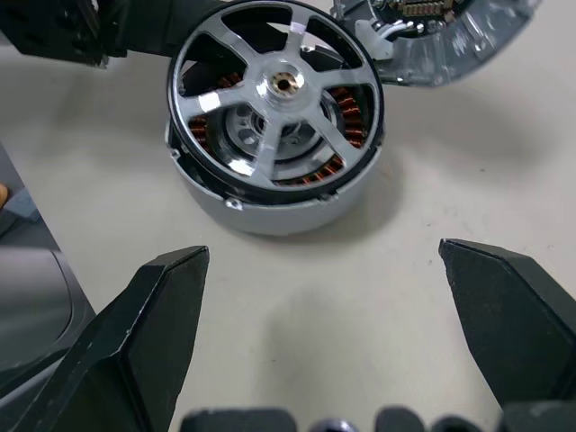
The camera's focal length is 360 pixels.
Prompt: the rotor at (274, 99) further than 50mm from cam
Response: yep

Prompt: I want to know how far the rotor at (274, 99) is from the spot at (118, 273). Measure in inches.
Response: 3.8in

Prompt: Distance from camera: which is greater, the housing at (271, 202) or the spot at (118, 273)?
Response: the spot at (118, 273)

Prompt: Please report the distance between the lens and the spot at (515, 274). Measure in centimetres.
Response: 7.2cm

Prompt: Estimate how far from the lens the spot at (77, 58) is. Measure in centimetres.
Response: 12.8cm

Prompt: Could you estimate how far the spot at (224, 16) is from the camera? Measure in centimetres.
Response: 12.9cm

